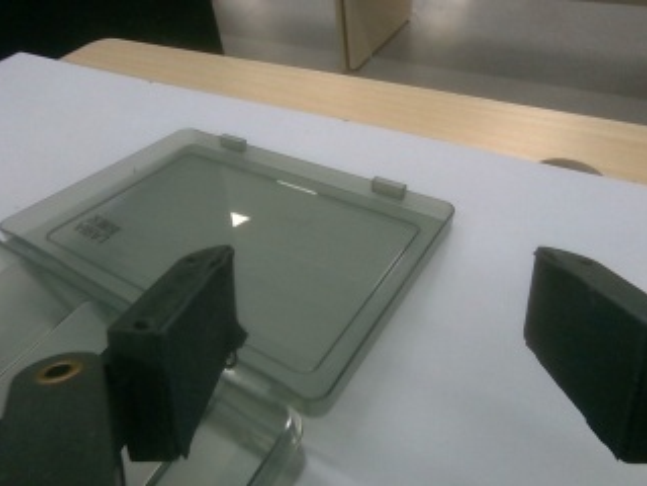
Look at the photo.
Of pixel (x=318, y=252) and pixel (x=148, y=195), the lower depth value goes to pixel (x=318, y=252).
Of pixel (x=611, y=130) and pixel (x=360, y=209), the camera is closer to pixel (x=360, y=209).
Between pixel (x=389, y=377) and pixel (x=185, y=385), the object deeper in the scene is pixel (x=389, y=377).
